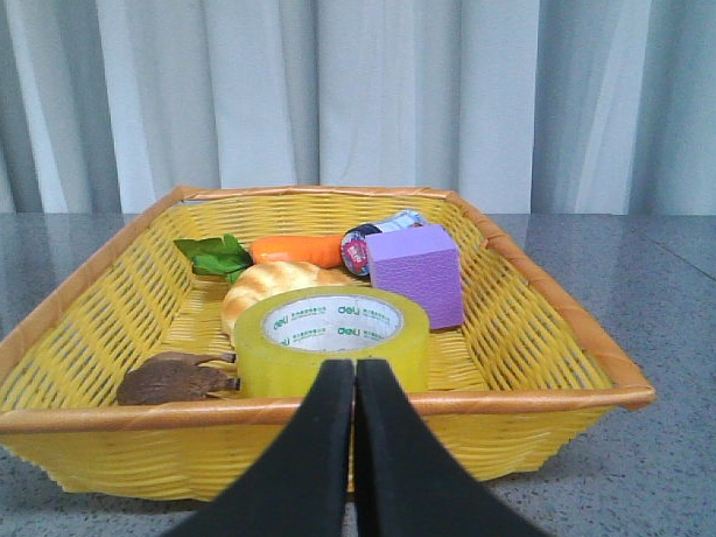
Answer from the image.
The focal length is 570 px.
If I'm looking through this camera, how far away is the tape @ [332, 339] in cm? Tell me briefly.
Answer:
The tape @ [332, 339] has a depth from the camera of 36.9 cm.
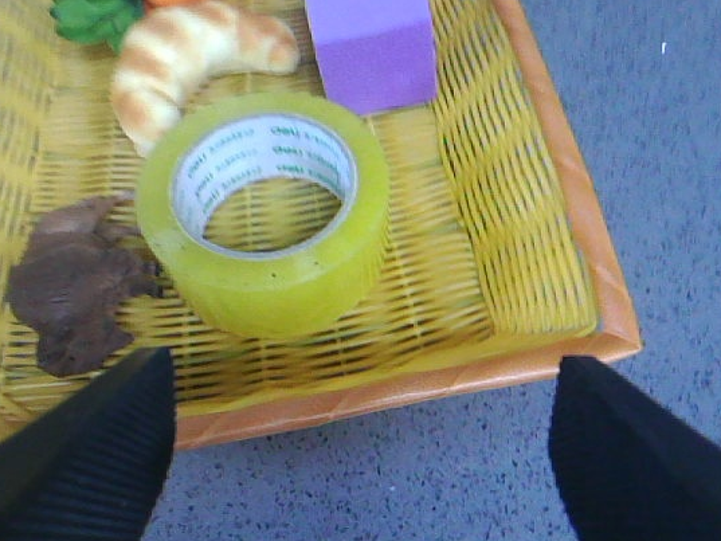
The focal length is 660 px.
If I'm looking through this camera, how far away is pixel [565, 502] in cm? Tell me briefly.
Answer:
Pixel [565, 502] has a depth from the camera of 10.8 cm.
